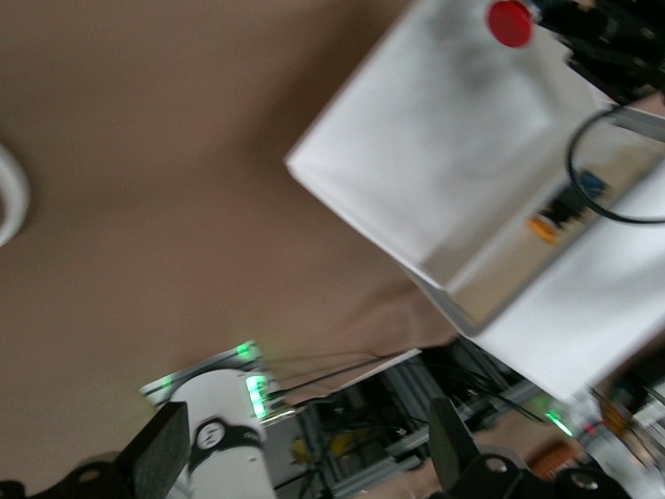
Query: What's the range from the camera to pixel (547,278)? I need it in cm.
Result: 38.7 centimeters
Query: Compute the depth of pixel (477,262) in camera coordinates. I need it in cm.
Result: 44.0 centimeters
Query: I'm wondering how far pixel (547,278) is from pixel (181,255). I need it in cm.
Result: 43.8 centimeters
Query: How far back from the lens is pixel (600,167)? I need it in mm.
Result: 411 millimeters
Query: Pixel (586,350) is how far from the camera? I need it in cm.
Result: 46.1 centimeters
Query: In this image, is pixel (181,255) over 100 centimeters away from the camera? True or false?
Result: false
